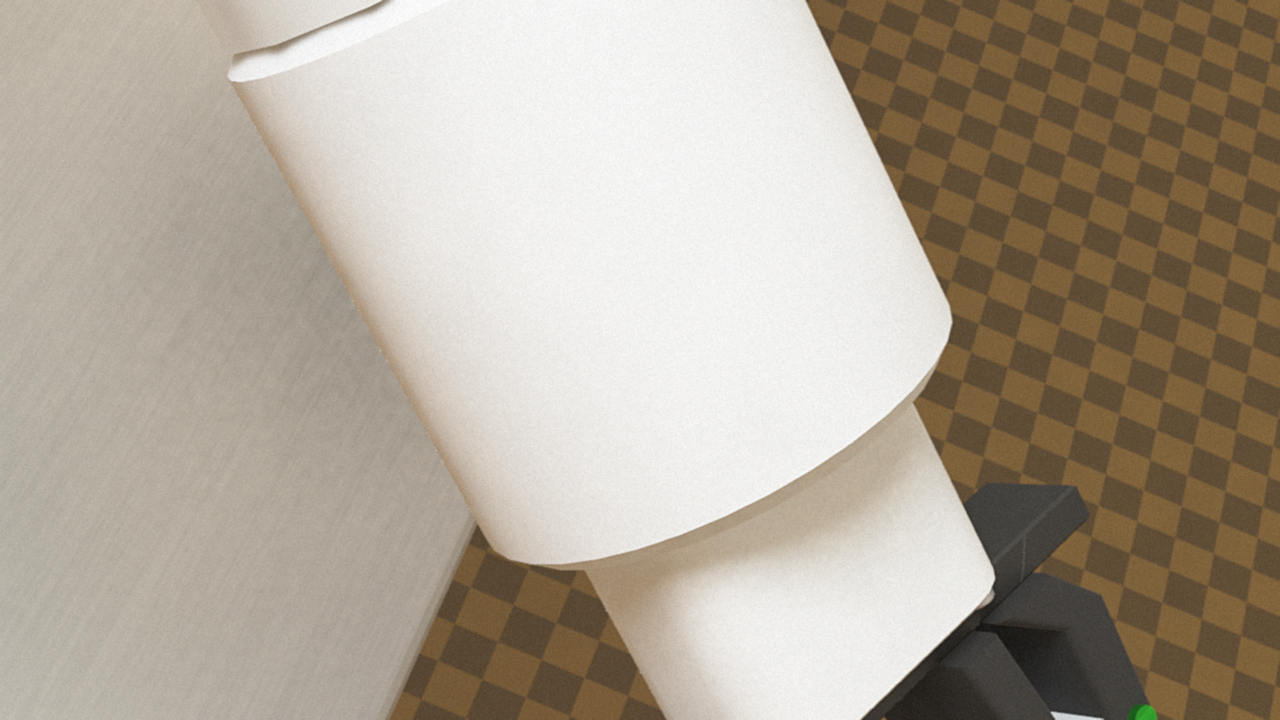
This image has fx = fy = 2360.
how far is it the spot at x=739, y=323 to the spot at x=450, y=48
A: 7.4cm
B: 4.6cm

B: 4.6cm

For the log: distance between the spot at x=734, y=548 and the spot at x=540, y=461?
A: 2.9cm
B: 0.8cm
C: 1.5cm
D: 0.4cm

A: 2.9cm

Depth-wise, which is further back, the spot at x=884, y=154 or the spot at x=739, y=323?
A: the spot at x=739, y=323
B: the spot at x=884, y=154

B: the spot at x=884, y=154

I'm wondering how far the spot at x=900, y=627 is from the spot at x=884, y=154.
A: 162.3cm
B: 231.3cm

A: 162.3cm

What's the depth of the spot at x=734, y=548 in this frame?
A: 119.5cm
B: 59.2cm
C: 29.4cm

C: 29.4cm

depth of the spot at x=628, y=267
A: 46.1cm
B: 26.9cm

B: 26.9cm

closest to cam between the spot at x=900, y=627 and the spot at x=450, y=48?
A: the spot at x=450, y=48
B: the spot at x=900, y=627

A: the spot at x=450, y=48

